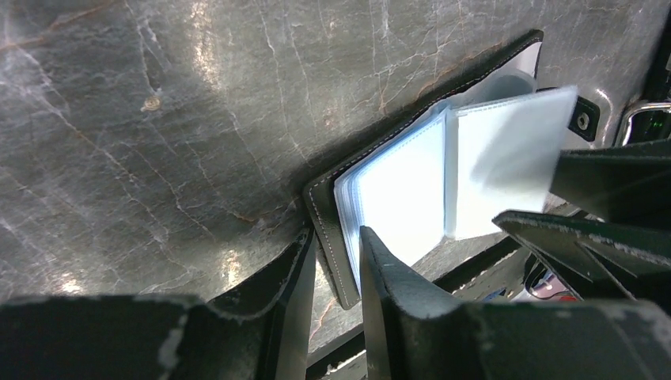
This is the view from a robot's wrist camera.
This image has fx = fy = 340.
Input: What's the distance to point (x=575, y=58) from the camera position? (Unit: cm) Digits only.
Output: 22.6
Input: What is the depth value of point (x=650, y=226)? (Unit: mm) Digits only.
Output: 184
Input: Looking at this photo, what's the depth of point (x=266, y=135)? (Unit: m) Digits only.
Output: 0.114
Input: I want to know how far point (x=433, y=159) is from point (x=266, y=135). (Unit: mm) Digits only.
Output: 85
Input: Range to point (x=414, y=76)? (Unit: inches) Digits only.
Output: 5.6
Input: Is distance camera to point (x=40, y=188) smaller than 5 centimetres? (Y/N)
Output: N
